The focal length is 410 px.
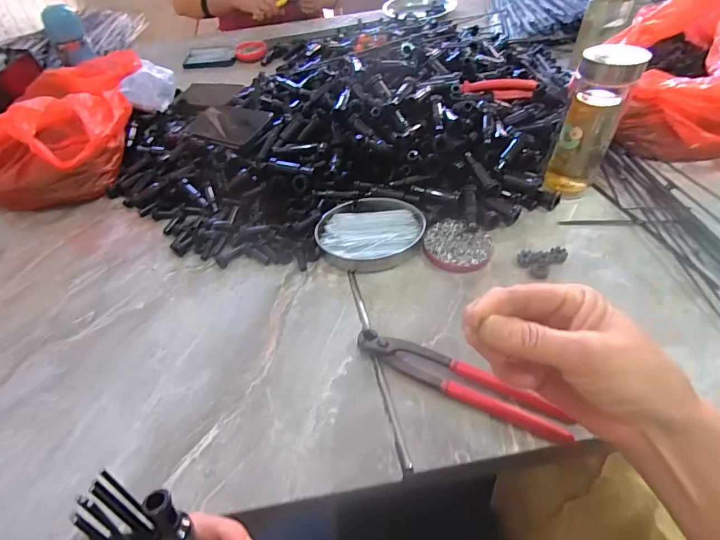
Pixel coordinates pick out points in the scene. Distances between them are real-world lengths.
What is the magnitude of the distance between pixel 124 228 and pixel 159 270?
0.11m

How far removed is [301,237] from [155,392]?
9.80 inches

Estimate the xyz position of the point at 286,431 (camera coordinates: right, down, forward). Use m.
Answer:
(-0.069, 0.148, 0.375)

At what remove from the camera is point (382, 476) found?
0.35m

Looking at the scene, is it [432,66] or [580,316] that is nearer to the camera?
[580,316]

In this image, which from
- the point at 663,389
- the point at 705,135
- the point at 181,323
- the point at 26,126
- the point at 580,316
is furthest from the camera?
the point at 705,135

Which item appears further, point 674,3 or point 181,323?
point 674,3

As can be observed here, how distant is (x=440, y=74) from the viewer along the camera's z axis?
0.69 meters

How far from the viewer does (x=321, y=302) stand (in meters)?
0.48

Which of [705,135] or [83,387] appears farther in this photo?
[705,135]

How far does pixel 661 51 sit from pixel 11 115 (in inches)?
39.16

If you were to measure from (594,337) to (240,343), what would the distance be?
32.7 centimetres

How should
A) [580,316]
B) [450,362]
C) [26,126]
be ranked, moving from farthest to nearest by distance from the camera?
[26,126]
[450,362]
[580,316]

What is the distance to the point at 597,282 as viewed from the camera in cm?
49.7

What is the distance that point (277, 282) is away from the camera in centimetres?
50.1

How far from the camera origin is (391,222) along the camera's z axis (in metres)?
0.55

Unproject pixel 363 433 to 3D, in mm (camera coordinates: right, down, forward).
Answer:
(1, 148, 377)

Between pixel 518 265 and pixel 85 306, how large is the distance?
522mm

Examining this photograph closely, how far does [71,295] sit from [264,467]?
1.099 feet

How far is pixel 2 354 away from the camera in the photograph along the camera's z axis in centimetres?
42.3

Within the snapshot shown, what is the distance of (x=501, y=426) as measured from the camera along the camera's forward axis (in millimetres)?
381

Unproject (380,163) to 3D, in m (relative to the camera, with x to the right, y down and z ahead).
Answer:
(0.026, -0.151, 0.593)

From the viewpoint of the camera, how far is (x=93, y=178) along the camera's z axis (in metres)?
0.60
